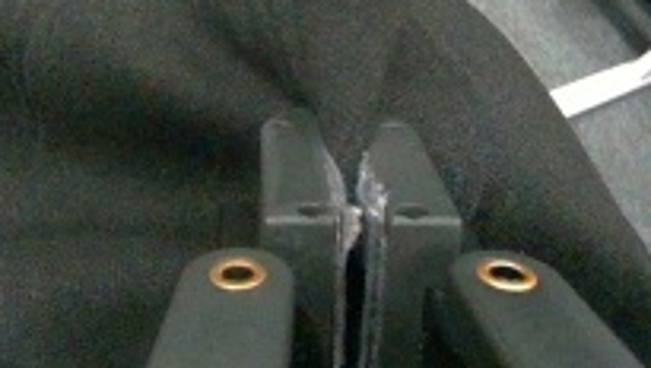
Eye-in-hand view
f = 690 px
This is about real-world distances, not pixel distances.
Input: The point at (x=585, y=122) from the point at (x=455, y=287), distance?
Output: Approx. 5.3 feet
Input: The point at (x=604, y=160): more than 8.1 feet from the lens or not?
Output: No
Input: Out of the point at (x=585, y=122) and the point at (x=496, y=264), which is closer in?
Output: The point at (x=496, y=264)
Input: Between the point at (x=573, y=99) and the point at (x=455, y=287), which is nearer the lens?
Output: The point at (x=455, y=287)
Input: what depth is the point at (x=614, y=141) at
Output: Approx. 5.2 feet
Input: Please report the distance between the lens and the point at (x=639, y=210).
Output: Approx. 4.9 feet
